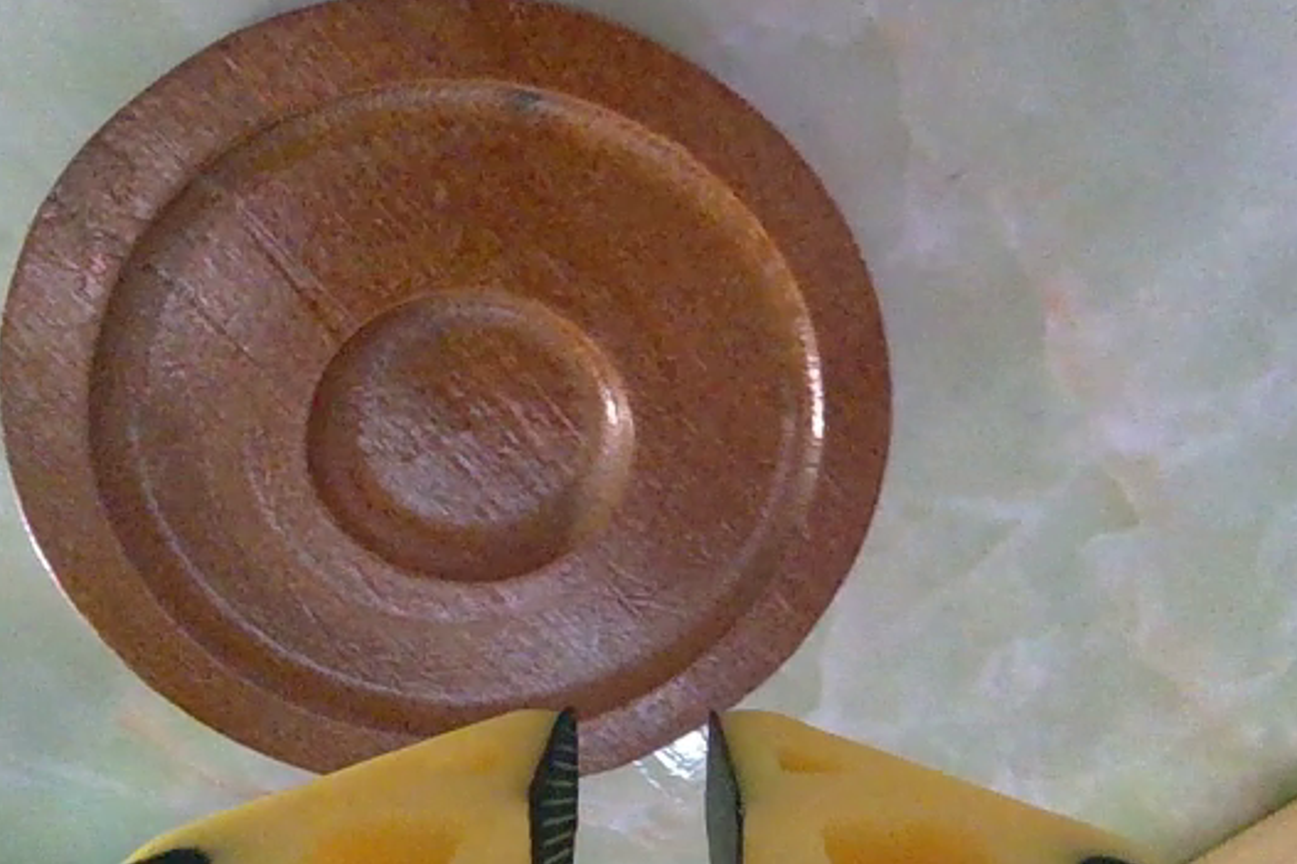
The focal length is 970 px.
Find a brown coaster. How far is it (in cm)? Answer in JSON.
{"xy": [444, 385], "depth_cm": 12.4}
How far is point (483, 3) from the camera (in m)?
0.103
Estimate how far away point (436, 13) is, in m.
0.103
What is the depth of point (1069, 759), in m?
0.167
